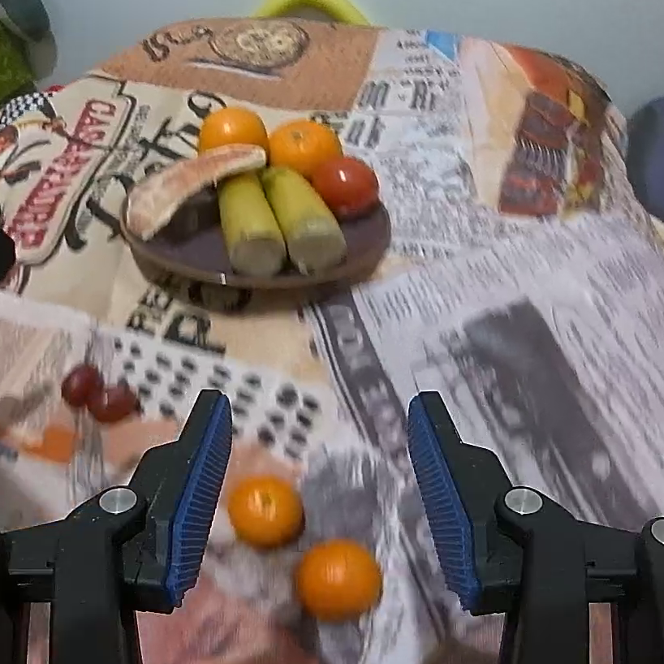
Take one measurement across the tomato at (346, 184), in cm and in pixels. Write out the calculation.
True size ≈ 4.8 cm
Opposite edges: (328, 160), (367, 211)
Apparent size = √((367 - 328)² + (211 - 160)²) = 64 px
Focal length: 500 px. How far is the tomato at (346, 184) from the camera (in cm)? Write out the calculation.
Depth = focal length · true size / apparent size = 500 · 4.8 / 64 = 37.5 cm
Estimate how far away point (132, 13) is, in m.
1.307
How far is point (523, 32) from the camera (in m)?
1.169
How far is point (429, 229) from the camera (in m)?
0.363
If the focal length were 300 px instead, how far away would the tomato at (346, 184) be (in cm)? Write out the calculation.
Depth = focal length · true size / apparent size = 300 · 4.8 / 64 = 22.5 cm
